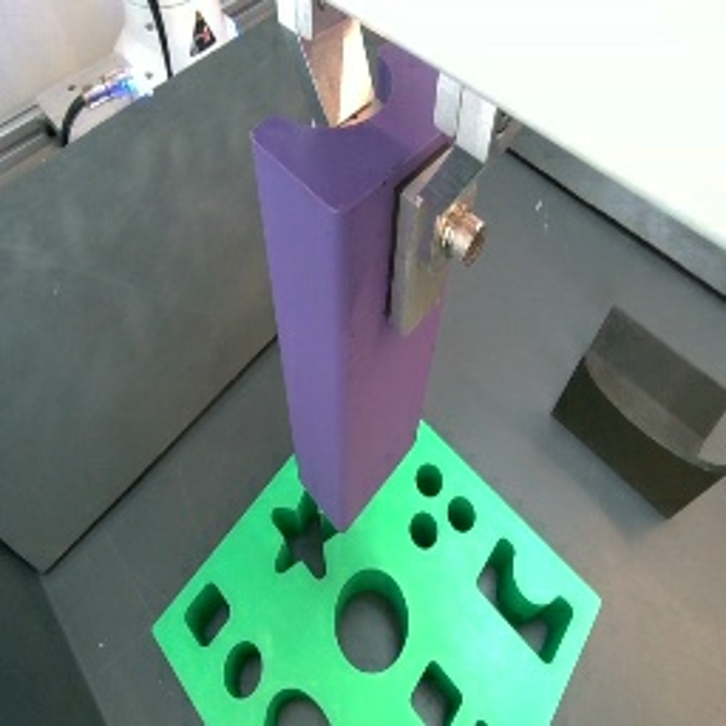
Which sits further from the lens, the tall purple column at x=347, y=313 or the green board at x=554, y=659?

green board

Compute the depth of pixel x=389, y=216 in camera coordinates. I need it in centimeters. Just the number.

12

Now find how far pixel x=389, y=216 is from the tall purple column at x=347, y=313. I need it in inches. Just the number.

1

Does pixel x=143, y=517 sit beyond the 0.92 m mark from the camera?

No.

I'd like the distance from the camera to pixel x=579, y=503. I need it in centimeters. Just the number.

40

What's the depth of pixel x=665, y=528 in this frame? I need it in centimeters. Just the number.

39

